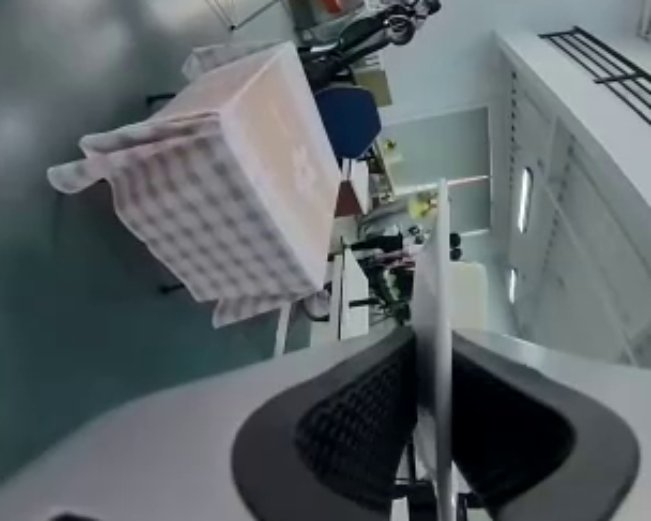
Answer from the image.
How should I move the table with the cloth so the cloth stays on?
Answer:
Hold the cloth down, move slowly
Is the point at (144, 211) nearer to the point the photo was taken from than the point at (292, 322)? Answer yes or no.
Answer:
yes
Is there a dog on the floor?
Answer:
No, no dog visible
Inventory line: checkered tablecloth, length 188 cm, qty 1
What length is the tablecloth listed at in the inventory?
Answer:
188 cm
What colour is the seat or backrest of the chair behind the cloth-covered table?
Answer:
It's dark blue.
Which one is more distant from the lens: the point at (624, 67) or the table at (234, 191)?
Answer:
point at (624, 67)
